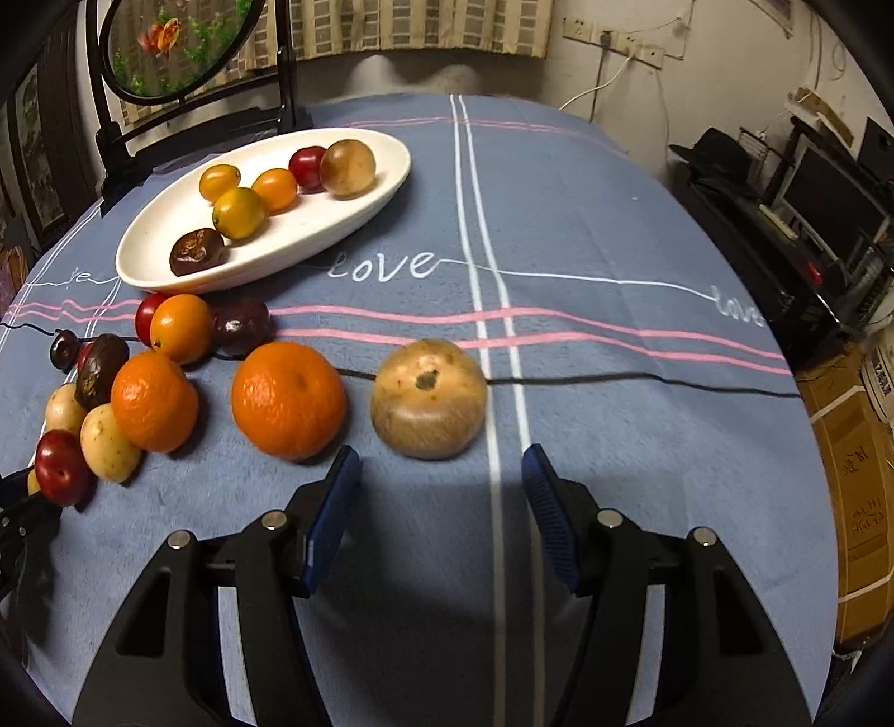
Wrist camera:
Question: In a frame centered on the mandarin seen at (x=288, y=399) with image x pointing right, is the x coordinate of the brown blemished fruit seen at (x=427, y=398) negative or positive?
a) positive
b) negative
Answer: a

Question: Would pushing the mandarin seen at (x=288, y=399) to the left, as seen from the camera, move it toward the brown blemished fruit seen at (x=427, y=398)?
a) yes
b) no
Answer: b

